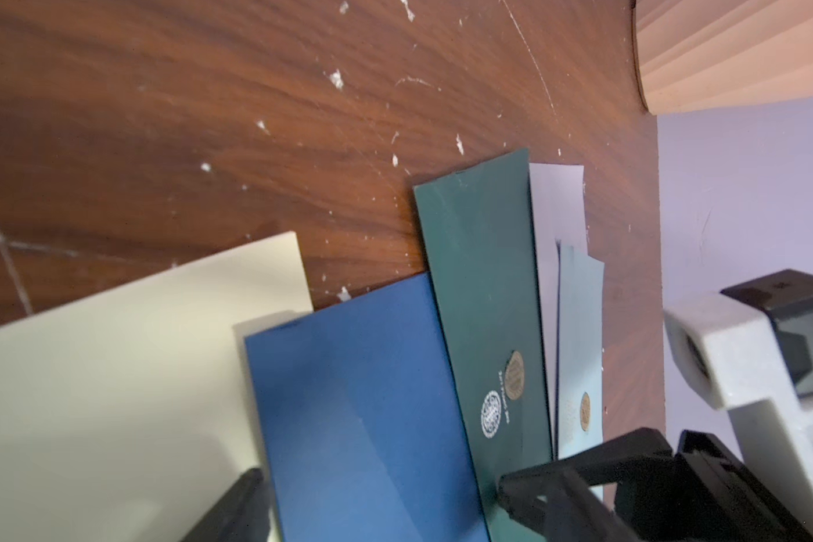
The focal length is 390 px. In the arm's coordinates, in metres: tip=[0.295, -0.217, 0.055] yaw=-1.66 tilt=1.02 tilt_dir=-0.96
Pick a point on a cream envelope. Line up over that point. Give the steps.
Cream envelope: at (57, 419)
Where the gripper would land: (323, 448)
Error right in the image ≈ -0.060 m
Error up in the image ≈ 0.020 m
Image right, in the arm's axes = (cos(yaw), sin(yaw)) = (cos(-1.66), sin(-1.66)) = (-0.089, -0.996)
Image up, in the arm's axes = (-sin(yaw), cos(yaw)) = (0.996, -0.089)
Move = error right × image right + error up × image up = -0.060 × (-0.089, -0.996) + 0.020 × (0.996, -0.089) = (0.025, 0.058) m
Goal = tip + move = (0.295, -0.217) + (0.025, 0.058) = (0.320, -0.159) m
Length of the move = √(0.025² + 0.058²) = 0.063 m
Already lined up (within 0.02 m)? 0.063 ≥ 0.02, so no
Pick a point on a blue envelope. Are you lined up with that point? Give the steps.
Blue envelope: at (359, 419)
Where the gripper would land: (323, 448)
Error right in the image ≈ 0.015 m
Error up in the image ≈ 0.004 m
Image right, in the arm's axes = (cos(yaw), sin(yaw)) = (cos(-1.66), sin(-1.66)) = (-0.089, -0.996)
Image up, in the arm's axes = (-sin(yaw), cos(yaw)) = (0.996, -0.089)
Move = error right × image right + error up × image up = 0.015 × (-0.089, -0.996) + 0.004 × (0.996, -0.089) = (0.003, -0.015) m
Goal = tip + move = (0.295, -0.217) + (0.003, -0.015) = (0.298, -0.232) m
Length of the move = √(0.003² + (-0.015)²) = 0.015 m
Lined up (within 0.02 m)? 0.015 < 0.02, so yes
